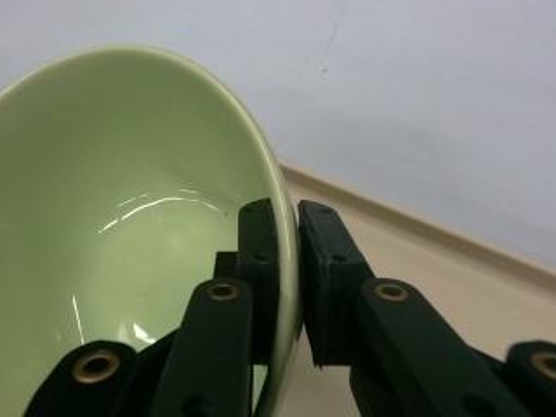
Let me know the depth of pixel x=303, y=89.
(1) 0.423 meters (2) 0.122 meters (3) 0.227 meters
(3)

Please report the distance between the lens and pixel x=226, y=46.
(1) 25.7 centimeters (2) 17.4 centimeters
(1)

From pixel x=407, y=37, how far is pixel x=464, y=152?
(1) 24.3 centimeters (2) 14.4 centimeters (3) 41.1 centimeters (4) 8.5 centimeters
(4)

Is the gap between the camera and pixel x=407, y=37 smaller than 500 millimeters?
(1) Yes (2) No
(1)

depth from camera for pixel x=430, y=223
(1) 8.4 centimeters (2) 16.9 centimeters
(2)

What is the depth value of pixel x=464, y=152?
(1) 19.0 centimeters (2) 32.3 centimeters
(1)

